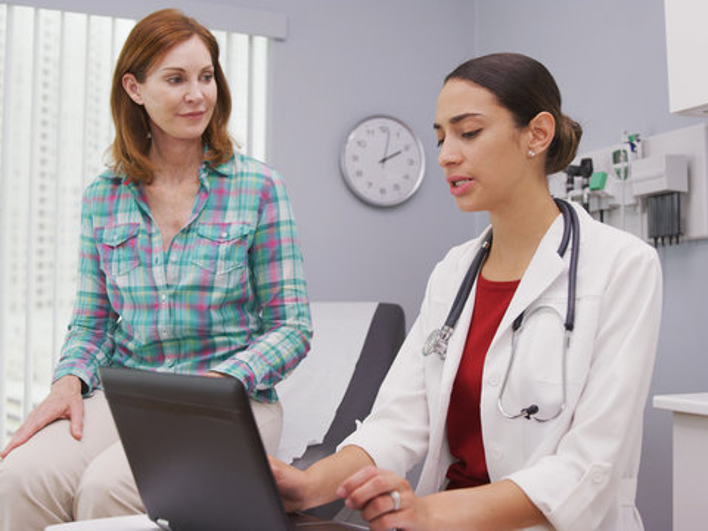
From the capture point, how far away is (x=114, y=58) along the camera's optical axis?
3.05m

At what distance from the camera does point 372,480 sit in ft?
2.95

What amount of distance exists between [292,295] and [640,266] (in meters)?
0.70

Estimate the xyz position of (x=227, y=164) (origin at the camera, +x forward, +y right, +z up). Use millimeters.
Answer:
(1619, -250, 200)

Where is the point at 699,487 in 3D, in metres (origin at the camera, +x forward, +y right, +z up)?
(1.63, 0.68, -0.43)

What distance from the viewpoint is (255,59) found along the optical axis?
10.8ft

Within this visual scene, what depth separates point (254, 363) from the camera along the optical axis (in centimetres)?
147

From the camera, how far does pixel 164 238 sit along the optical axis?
157 cm

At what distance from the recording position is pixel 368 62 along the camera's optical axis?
11.3 ft

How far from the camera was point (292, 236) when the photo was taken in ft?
5.32

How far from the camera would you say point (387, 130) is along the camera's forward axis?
3.43 m

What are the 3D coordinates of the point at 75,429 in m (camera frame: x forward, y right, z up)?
(1.43, -0.49, -0.29)

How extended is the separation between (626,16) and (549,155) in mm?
1674

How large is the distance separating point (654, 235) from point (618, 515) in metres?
1.48

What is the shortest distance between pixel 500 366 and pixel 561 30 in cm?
220

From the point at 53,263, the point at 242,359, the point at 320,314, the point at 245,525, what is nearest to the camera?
the point at 245,525

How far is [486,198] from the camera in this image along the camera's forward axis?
1.21 m

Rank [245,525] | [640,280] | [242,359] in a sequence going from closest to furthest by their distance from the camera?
[245,525] < [640,280] < [242,359]

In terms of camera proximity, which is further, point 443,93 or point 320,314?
point 320,314

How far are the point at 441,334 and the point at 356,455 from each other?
0.22m

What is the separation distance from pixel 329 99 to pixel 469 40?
0.74 metres

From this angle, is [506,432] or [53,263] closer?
[506,432]

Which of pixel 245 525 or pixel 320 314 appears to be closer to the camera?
pixel 245 525
